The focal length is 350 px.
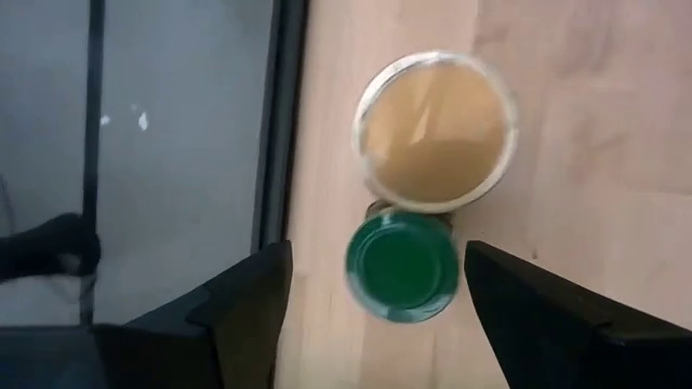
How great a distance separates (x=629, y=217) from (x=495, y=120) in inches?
5.99

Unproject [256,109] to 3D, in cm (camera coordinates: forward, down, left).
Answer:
(25.3, -6.4, 6.6)

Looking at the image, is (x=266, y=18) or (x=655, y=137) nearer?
(x=655, y=137)

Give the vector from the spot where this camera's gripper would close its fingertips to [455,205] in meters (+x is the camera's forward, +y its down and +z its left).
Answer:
(0.012, -0.016, -0.027)

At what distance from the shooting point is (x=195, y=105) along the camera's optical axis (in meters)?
0.282

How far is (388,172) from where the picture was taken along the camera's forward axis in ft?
0.416

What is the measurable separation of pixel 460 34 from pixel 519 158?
8.7cm

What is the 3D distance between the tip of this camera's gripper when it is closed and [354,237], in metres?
0.028

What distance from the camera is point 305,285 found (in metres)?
0.255

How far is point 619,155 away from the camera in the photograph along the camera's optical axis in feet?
0.673

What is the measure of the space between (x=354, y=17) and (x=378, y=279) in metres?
0.182

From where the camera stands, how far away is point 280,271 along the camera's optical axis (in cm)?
8.8

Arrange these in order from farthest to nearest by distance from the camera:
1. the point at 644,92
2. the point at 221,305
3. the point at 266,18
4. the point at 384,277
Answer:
the point at 266,18 > the point at 644,92 > the point at 384,277 > the point at 221,305

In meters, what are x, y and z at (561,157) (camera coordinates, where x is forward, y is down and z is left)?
(0.212, -0.025, -0.130)

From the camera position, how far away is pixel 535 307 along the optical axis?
2.92 inches

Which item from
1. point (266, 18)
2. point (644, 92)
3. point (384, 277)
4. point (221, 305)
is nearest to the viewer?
point (221, 305)

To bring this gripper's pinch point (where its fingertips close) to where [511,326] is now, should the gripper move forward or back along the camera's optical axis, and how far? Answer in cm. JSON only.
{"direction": "back", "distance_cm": 2.6}

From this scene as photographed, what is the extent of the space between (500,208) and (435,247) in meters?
0.115

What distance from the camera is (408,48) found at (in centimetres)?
22.7

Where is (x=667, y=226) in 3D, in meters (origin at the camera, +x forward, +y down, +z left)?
(0.202, 0.017, -0.186)

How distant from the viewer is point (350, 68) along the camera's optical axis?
23.6 cm

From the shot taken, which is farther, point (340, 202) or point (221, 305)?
point (340, 202)

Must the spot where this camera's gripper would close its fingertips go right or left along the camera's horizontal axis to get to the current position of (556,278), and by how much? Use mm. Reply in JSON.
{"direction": "right", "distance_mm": 36}

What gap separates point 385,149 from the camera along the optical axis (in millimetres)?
127

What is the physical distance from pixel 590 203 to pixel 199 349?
23.2 cm

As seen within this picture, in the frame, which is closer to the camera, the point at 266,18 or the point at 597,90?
the point at 597,90

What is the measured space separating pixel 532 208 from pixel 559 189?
1.9cm
